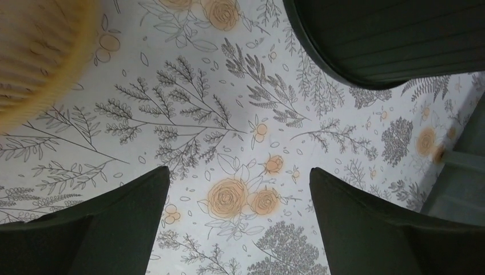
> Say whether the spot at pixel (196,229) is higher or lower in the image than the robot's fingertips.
lower
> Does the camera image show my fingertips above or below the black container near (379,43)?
below
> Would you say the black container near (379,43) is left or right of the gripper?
right
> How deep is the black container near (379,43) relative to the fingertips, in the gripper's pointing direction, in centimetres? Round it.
9
